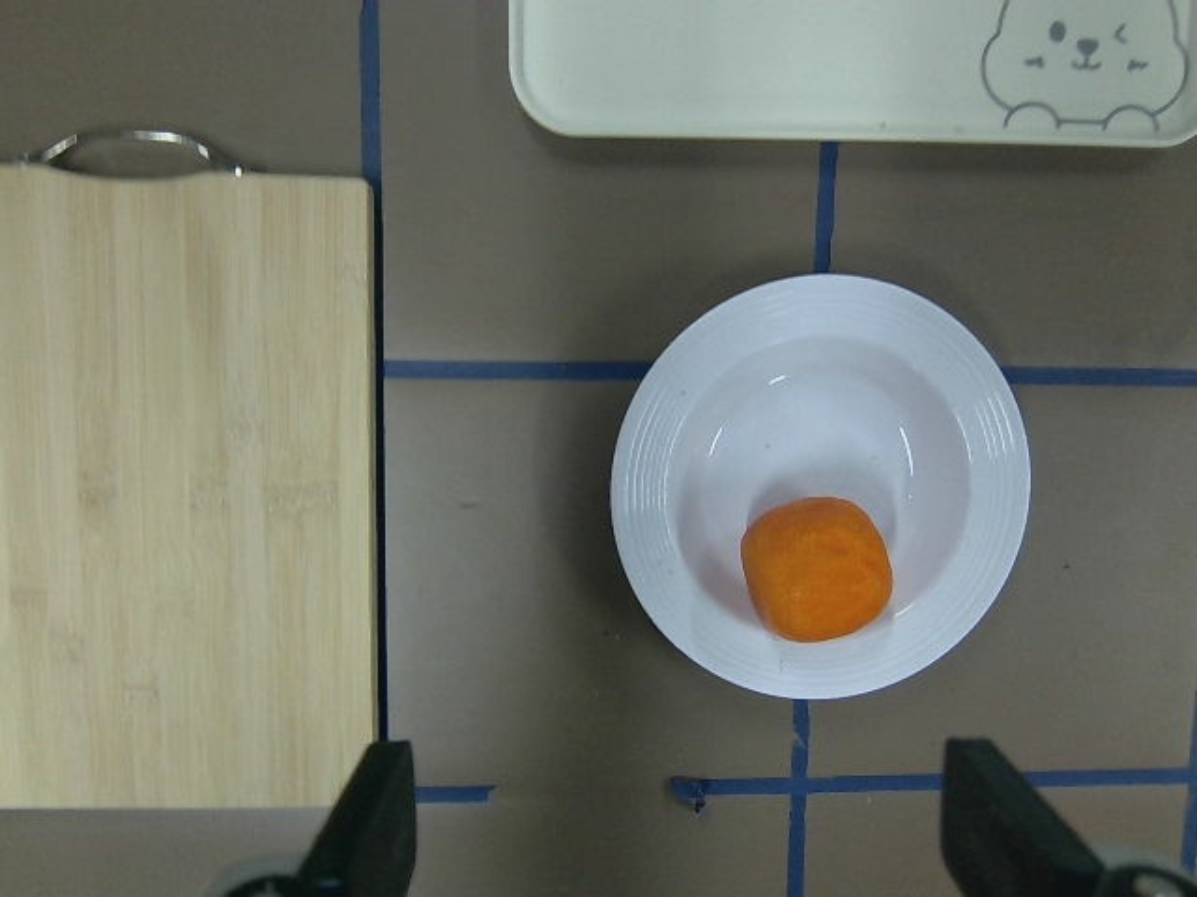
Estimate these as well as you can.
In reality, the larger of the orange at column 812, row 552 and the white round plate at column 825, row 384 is the white round plate.
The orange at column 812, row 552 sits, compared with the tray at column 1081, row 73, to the left in the photo.
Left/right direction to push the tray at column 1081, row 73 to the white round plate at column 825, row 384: left.
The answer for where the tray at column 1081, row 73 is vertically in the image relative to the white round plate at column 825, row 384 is up.
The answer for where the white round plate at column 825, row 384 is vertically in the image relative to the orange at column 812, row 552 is up.
